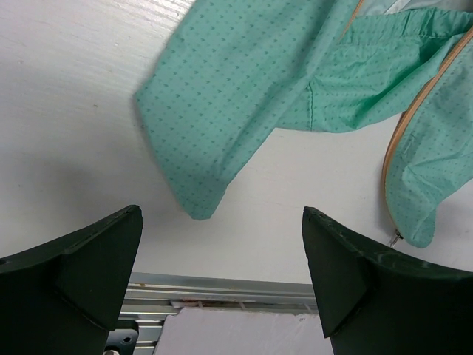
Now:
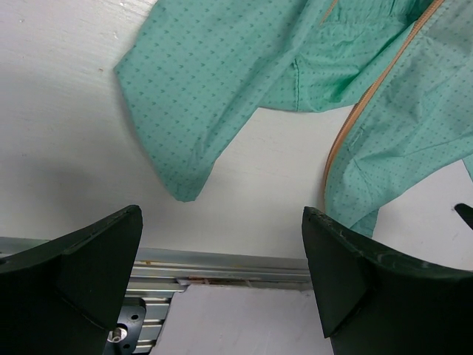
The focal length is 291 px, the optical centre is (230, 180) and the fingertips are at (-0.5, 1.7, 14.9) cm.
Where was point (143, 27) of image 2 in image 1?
[163, 57]
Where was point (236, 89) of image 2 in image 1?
[252, 113]
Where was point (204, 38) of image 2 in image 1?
[220, 67]
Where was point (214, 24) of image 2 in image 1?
[230, 52]
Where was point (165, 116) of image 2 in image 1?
[182, 140]
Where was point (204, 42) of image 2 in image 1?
[220, 70]
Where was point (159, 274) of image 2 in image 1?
[153, 296]
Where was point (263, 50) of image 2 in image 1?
[277, 75]
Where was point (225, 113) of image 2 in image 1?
[241, 137]
